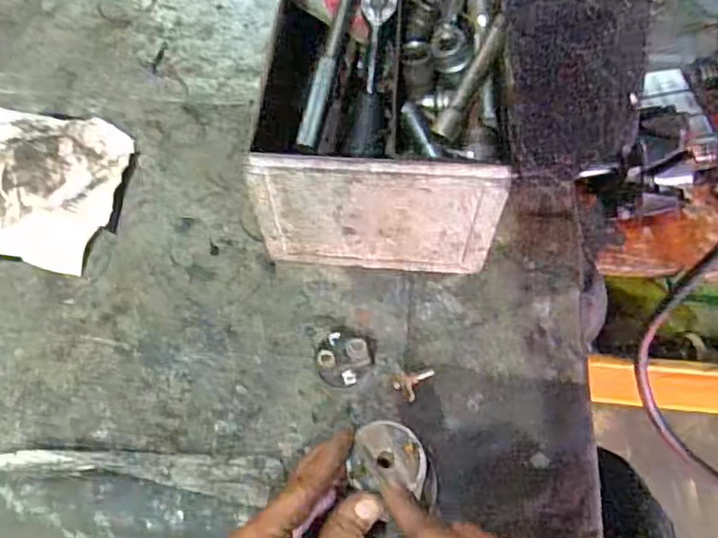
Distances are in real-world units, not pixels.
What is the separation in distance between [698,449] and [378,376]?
0.803 meters

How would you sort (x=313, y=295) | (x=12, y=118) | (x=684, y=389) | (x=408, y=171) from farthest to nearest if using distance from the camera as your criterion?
(x=684, y=389)
(x=12, y=118)
(x=313, y=295)
(x=408, y=171)

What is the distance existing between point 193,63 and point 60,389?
372mm

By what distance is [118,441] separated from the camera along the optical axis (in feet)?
1.601

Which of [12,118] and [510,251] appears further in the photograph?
[12,118]

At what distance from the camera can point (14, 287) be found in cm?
55.2

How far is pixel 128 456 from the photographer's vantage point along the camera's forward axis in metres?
0.481

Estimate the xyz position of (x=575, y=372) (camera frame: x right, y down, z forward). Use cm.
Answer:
(17.1, 8.2, 50.2)

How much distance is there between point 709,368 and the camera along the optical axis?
0.939m

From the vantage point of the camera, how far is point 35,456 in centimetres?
48.3

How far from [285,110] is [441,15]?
0.161 meters

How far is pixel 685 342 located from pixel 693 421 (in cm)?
15.0

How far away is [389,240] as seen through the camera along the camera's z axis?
0.505m

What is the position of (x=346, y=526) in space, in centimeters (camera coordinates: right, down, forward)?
(-0.8, 15.5, 37.8)

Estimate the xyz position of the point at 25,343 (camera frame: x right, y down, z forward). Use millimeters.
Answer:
(-290, 65, 530)

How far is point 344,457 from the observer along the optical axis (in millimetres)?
394

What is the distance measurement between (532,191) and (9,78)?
1.898 ft

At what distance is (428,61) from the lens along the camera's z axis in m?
0.504

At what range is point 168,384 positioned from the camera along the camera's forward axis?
19.98 inches

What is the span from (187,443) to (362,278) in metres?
0.197

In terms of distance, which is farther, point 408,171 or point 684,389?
point 684,389

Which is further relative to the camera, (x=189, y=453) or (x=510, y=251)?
(x=510, y=251)

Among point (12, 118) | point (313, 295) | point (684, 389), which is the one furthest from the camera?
point (684, 389)
